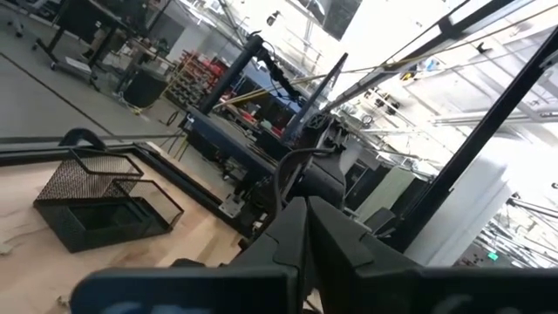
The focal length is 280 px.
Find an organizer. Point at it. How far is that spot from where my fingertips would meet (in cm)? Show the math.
Where the fingertips would meet: pixel (307, 209), depth ≈ 11.0 cm
Organizer: pixel (103, 208), depth ≈ 47.3 cm
Forward = object depth - fingertip depth = 47.3 - 11.0 = 36.3 cm
Right of the fingertips ≈ -31.1 cm
Down from the fingertips ≈ 6.3 cm
Distance = √(forward² + right² + down²) = √(36.3² + (-31.1)² + 6.3²) = 48.2 cm
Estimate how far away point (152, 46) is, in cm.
421.0
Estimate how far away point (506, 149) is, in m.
3.335
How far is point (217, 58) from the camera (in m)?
4.338
